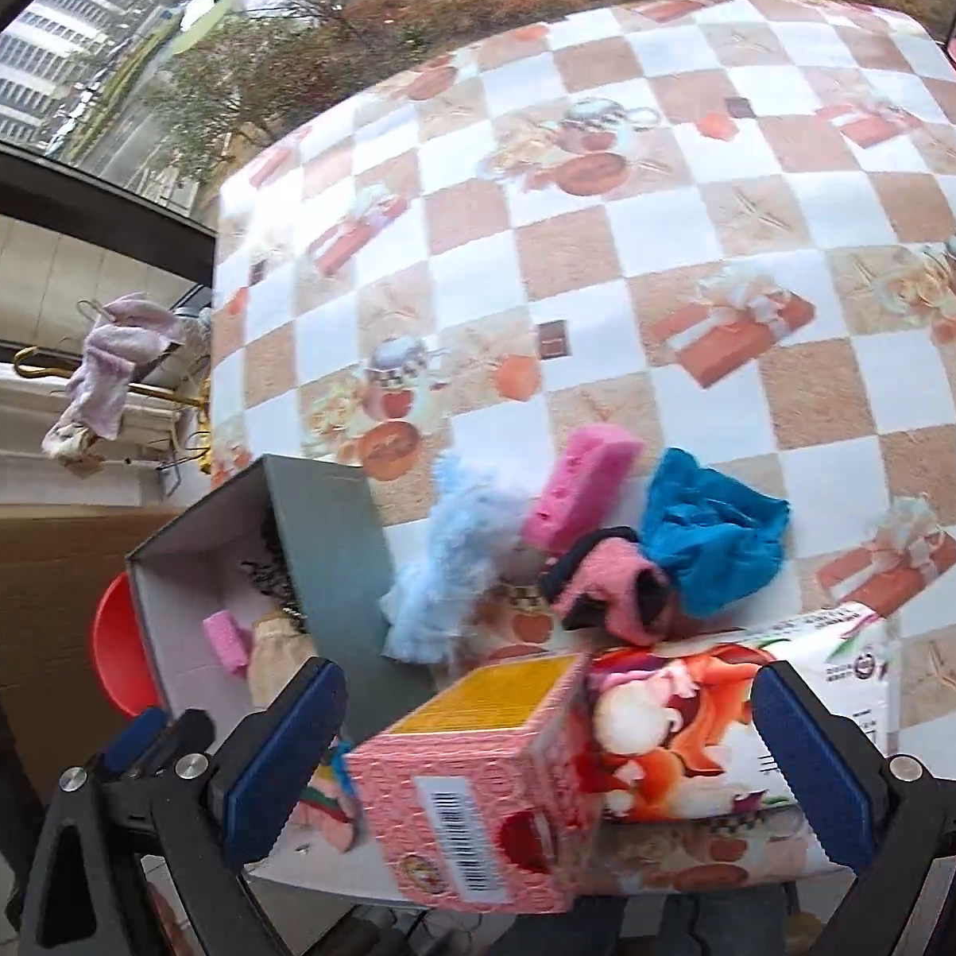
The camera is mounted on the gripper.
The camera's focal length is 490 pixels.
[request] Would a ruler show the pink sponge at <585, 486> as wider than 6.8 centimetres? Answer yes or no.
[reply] no
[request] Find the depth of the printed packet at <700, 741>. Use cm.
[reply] approximately 20.8 centimetres
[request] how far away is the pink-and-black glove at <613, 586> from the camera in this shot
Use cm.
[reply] approximately 22.7 centimetres
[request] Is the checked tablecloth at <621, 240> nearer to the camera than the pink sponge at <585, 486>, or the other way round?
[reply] the pink sponge
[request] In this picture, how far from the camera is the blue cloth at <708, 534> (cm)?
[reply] approximately 20.9 centimetres
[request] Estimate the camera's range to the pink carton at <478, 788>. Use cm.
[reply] approximately 14.8 centimetres
